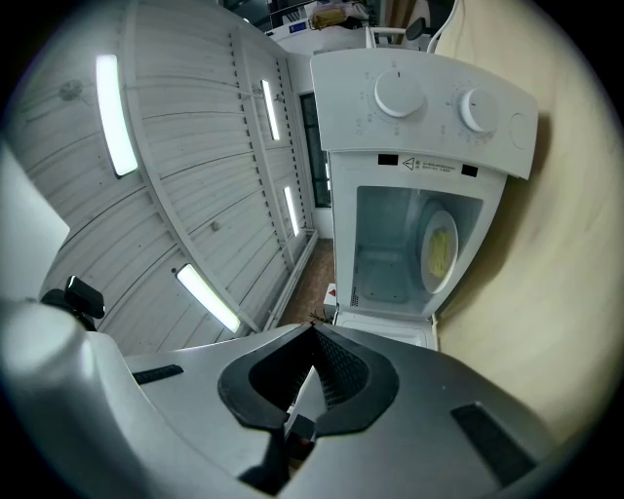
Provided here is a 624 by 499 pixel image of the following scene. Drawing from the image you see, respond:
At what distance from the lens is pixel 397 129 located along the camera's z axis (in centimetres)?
10.1

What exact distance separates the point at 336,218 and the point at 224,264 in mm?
2332

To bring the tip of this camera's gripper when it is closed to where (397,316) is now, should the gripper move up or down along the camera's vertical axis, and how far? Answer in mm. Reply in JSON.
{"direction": "down", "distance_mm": 113}

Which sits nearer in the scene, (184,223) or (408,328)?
(408,328)

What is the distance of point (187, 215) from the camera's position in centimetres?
148.2

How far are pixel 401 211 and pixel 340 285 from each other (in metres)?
0.315

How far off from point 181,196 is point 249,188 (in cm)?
122.2

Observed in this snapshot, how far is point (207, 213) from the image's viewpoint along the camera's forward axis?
174.4cm

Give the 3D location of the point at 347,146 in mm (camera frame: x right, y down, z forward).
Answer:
(34, -100, 129)

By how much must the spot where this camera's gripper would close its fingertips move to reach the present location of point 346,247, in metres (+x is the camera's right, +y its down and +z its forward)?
(0.059, -0.052, 0.121)

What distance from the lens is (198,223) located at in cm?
163.1

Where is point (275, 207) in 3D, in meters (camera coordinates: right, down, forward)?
(-0.793, -0.820, 2.974)

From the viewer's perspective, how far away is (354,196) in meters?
0.183

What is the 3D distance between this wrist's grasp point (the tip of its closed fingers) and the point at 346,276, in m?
0.173

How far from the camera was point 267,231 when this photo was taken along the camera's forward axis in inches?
118.24

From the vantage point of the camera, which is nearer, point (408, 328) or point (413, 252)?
point (408, 328)

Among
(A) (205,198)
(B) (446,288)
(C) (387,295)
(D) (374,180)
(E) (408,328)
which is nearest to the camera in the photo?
(D) (374,180)

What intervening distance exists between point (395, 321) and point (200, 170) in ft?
7.882

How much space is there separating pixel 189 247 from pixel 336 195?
183.2 centimetres

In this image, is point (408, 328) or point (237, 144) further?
point (237, 144)

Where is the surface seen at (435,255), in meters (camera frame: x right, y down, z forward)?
(0.237, 0.019, 0.239)

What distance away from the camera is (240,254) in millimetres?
2354

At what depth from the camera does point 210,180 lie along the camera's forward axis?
170.6cm

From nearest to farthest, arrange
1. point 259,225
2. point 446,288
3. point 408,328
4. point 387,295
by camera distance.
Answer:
point 446,288 < point 408,328 < point 387,295 < point 259,225

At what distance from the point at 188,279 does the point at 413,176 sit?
70.15 inches

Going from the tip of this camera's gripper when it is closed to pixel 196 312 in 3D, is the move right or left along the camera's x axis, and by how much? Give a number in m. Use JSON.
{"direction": "left", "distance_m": 1.499}

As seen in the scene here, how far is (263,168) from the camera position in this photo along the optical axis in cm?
254.1
